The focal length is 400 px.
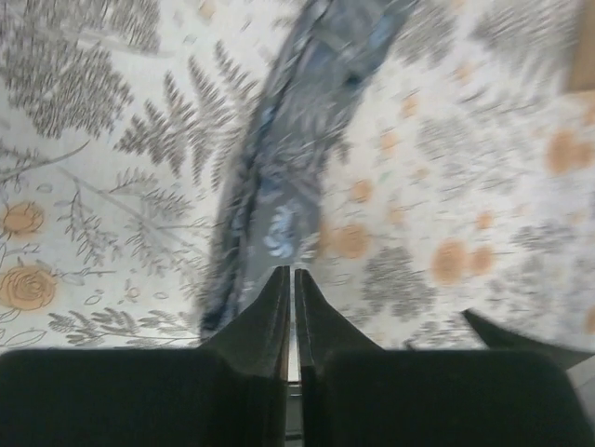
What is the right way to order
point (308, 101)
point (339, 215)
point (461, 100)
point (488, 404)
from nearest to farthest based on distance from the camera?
1. point (488, 404)
2. point (308, 101)
3. point (339, 215)
4. point (461, 100)

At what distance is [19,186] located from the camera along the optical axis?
216mm

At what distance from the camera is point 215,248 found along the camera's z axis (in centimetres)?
26.7

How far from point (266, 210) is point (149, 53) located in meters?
0.115

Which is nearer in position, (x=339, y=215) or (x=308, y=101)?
(x=308, y=101)

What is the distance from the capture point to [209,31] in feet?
0.801

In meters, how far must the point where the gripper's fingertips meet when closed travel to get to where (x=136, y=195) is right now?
0.139

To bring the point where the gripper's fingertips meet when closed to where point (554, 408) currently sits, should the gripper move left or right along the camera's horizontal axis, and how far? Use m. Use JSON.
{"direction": "right", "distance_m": 0.021}

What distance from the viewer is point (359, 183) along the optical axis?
306 millimetres

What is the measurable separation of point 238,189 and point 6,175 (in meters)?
0.129

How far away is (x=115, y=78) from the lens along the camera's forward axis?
227 mm

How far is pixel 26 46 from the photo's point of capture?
208 millimetres

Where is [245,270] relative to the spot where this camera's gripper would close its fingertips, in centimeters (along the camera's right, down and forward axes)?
(-2.8, 0.7, 8.0)

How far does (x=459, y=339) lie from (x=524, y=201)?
14.9cm

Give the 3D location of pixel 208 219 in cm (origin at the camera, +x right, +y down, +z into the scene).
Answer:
(-5.8, -0.3, 26.2)

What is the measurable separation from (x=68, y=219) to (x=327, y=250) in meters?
0.173

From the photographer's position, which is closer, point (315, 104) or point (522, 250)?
point (315, 104)

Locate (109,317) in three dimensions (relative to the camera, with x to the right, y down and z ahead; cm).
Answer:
(-11.6, 5.8, 24.6)

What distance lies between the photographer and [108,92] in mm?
227

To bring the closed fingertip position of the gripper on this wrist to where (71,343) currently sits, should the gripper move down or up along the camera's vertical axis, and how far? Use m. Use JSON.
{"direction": "down", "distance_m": 0.052}

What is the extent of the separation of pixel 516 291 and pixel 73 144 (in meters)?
0.409

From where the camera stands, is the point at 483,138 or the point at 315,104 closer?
the point at 315,104

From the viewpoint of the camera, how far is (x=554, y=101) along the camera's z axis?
382mm

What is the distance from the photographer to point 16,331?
0.226 m

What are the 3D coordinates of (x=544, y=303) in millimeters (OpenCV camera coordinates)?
(268, 86, 426)

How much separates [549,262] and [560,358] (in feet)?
0.842

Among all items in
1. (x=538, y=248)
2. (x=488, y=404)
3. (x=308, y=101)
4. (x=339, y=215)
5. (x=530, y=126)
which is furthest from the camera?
(x=538, y=248)
